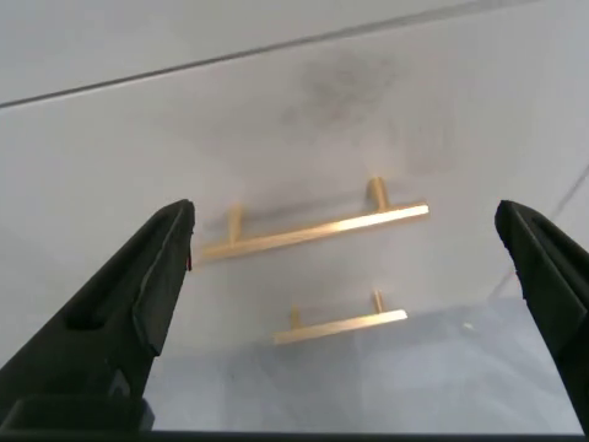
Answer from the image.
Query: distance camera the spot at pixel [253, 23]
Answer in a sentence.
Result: Looking through the camera, the spot at pixel [253, 23] is about 14.8 cm away.
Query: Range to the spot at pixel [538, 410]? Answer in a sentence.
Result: The distance from the camera to the spot at pixel [538, 410] comes out to 52.8 cm.
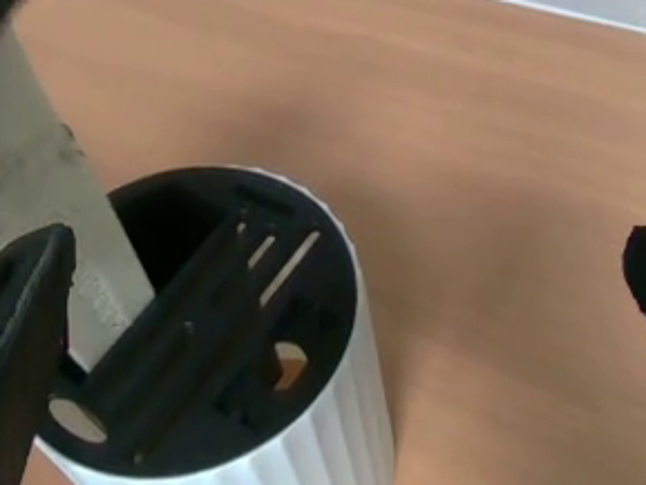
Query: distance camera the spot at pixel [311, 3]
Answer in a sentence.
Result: Looking through the camera, the spot at pixel [311, 3] is about 72.9 cm away.
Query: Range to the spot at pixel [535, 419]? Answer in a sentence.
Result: The distance from the camera to the spot at pixel [535, 419] comes out to 45.7 cm.
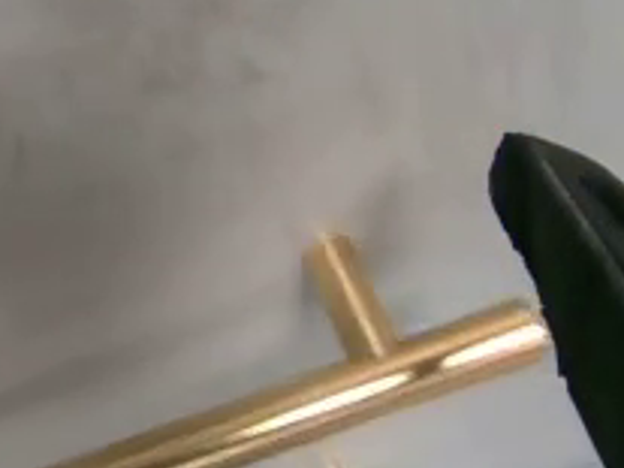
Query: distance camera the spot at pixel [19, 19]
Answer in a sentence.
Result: Looking through the camera, the spot at pixel [19, 19] is about 13.3 cm away.
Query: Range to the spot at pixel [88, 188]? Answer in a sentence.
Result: The distance from the camera to the spot at pixel [88, 188] comes out to 16.4 cm.
